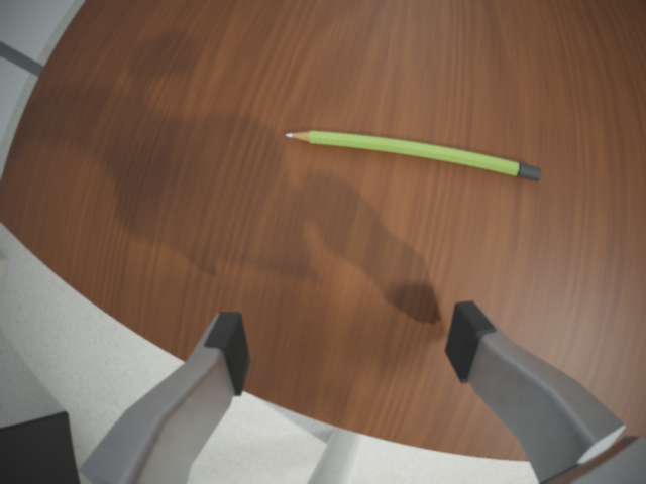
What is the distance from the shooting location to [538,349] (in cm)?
11.6

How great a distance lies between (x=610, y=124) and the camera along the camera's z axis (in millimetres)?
113

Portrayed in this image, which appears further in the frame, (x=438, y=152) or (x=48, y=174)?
(x=48, y=174)

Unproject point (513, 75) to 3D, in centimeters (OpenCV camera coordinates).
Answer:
(11.3, -9.9, 13.3)

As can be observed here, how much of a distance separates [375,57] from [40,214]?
0.386 meters

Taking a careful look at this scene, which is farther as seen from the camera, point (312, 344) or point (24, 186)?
point (24, 186)

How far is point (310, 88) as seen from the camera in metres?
0.164

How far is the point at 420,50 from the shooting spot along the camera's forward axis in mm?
149

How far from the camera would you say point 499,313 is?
12.4cm

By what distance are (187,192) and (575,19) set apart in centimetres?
31.5

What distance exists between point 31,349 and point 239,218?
2.272 metres

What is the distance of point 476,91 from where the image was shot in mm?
138

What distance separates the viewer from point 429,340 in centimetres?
13.2

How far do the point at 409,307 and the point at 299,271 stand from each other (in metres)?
0.058

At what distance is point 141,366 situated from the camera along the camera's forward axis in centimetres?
91.5

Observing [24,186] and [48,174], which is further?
[24,186]

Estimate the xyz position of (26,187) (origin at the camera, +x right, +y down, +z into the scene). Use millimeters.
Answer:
(-420, -78, 269)
